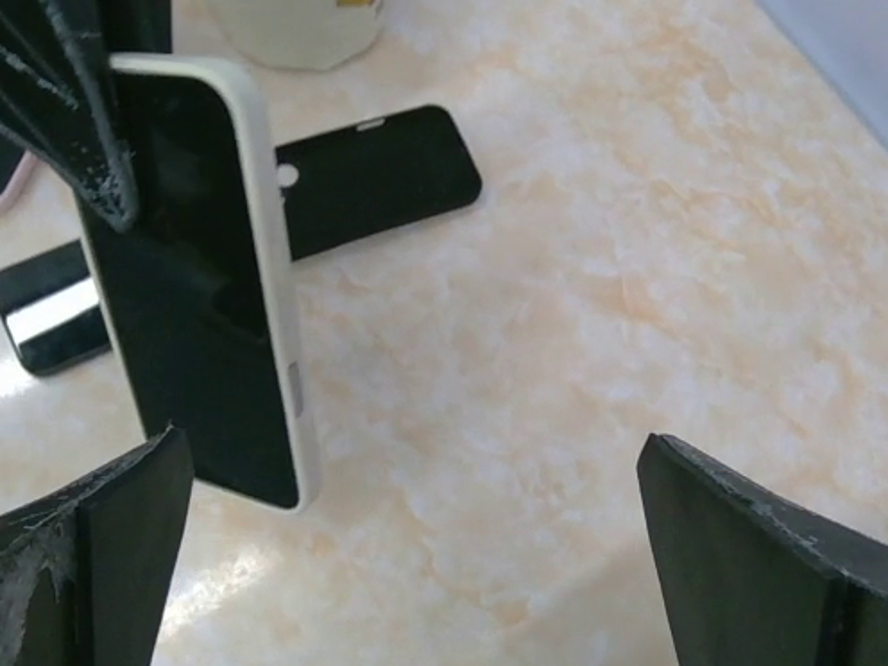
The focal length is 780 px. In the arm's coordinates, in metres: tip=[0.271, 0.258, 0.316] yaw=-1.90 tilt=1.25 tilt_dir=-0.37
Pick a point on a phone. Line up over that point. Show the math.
Phone: at (206, 341)
Where the gripper would land: (347, 580)
Gap right in the picture ≈ -0.055 m
Gap up in the picture ≈ 0.053 m
Picture right, in the arm's axes = (cos(yaw), sin(yaw)) = (cos(-1.90), sin(-1.90)) = (-0.323, -0.946)
Picture up, in the arm's axes = (-sin(yaw), cos(yaw)) = (0.946, -0.323)
Move = gap right × picture right + gap up × picture up = -0.055 × (-0.323, -0.946) + 0.053 × (0.946, -0.323) = (0.068, 0.035) m
Target = tip + move = (0.271, 0.258) + (0.068, 0.035) = (0.339, 0.293) m
Distance to move = √(0.068² + 0.035²) = 0.076 m
Lined up already (within 0.02 m)? 0.076 ≥ 0.02, so no
